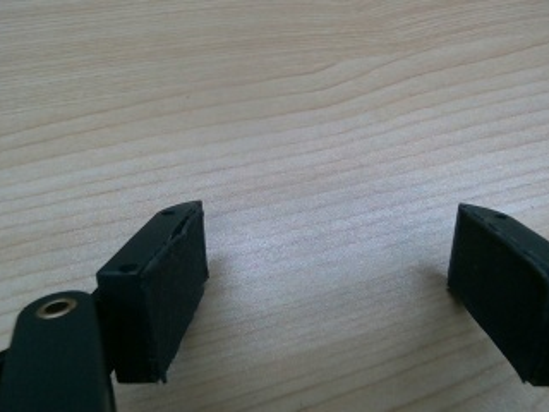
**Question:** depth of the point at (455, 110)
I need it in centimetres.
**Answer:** 13.6

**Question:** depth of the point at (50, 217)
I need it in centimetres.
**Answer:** 11.9

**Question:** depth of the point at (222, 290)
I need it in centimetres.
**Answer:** 10.6

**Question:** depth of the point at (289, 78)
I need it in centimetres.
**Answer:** 14.6

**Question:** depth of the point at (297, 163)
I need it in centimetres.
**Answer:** 12.6

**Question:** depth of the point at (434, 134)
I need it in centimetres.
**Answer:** 13.0

